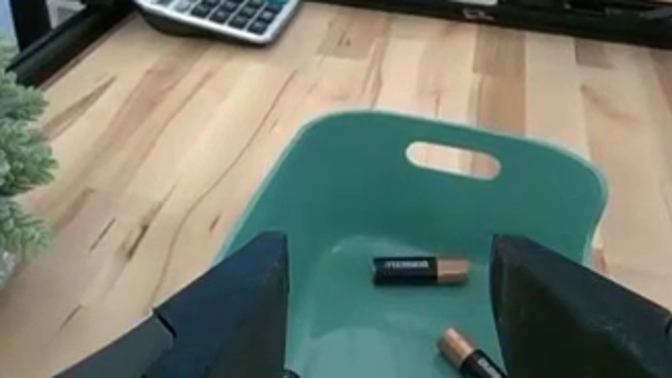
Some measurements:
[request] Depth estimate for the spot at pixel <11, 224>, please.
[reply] about 277 mm
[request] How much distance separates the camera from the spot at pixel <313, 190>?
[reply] about 332 mm
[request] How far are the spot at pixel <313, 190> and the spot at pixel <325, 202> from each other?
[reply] about 14 mm
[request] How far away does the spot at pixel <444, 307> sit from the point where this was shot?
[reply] about 338 mm
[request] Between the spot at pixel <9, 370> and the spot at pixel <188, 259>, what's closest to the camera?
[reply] the spot at pixel <9, 370>
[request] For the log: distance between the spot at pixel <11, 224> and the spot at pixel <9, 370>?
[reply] about 72 mm
